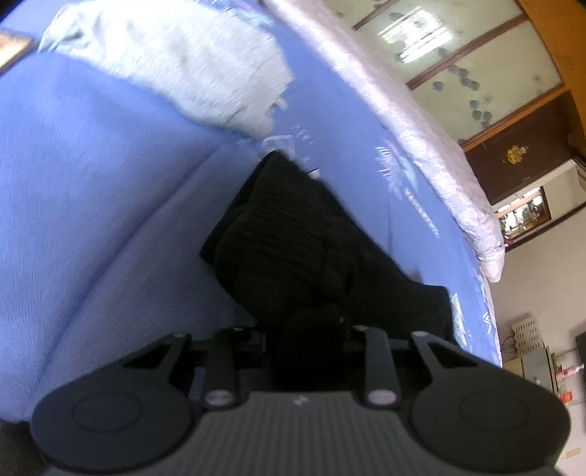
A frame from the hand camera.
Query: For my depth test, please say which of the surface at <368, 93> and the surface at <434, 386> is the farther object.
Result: surface at <368, 93>
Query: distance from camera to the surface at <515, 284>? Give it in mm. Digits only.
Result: 1632
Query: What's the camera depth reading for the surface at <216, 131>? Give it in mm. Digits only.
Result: 235
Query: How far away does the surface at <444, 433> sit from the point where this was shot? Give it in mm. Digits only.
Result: 40
